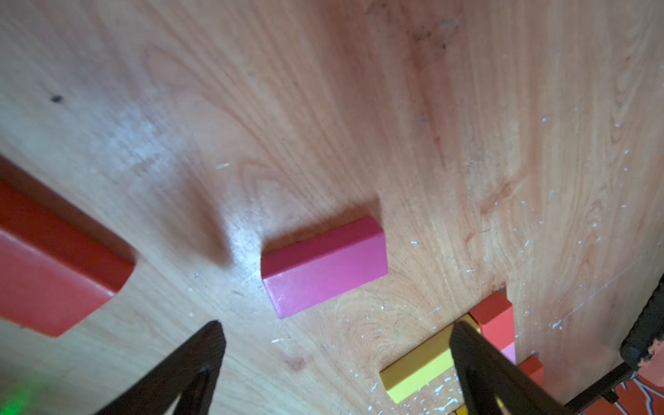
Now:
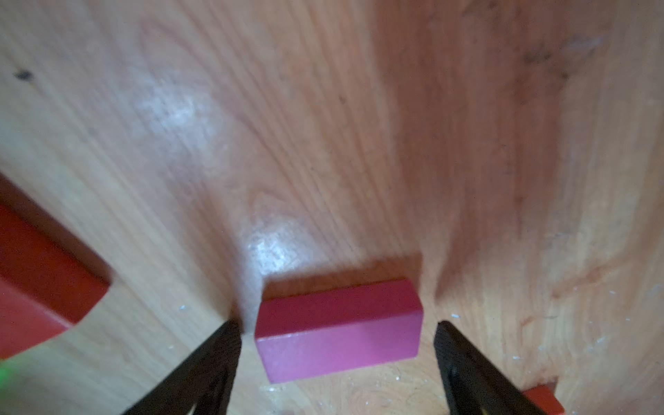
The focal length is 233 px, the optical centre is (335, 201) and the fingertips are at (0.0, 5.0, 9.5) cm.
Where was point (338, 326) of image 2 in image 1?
[323, 256]
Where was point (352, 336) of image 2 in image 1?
[336, 263]
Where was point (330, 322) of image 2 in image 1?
[316, 255]
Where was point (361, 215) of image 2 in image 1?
[326, 170]
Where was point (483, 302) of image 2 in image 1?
[432, 227]
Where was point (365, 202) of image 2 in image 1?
[327, 159]
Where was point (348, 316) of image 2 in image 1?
[329, 248]
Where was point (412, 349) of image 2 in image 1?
[383, 266]
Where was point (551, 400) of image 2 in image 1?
[507, 304]
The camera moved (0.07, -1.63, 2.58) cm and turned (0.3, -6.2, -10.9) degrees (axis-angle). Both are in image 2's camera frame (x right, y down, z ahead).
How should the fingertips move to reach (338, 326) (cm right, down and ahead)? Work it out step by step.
In image 1: (323, 256)
Lens distortion: small
Corrected for the turn = (323, 256) rotated by (-0.3, 6.2, 10.9) degrees = (338, 256)
Shift in y = 256 − 326 = -70 px
Pixels from centre = 256 − 201 = 55 px
Depth = (focal length × move down − pixels from centre × move ahead) / shift = (233 × (-1.63) − 55 × 2.58) / (-70) = (-379.79 − 141.9) / (-70) = -521.69 / (-70) = 7.5 cm
Right of the camera ≈ 0.1 cm
Down from the camera ≈ 3.8 cm
From the fingertips = (right, down, depth) − fingertips = (0.1, 3.8, 7.5) − (0.0, 5.0, 9.5) = (0.1, -1.2, -2.0) cm
Between the fingers? no
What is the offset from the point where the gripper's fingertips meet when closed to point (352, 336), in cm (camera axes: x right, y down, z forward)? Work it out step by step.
In image 1: (336, 263)
Lens distortion: small
Corrected for the turn = (336, 263) rotated by (-0.3, 6.2, 10.9) degrees = (349, 266)
Shift in y = 266 − 336 = -70 px
Pixels from centre = 266 − 201 = 65 px
Depth = (focal length × move down − pixels from centre × move ahead) / shift = (233 × (-1.63) − 65 × 2.58) / (-70) = (-379.79 − 167.7) / (-70) = -547.49 / (-70) = 7.8 cm
Right of the camera ≈ 0.6 cm
Down from the camera ≈ 4.3 cm
From the fingertips = (right, down, depth) − fingertips = (0.6, 4.3, 7.8) − (0.0, 5.0, 9.5) = (0.6, -0.7, -1.7) cm
Between the fingers? maybe
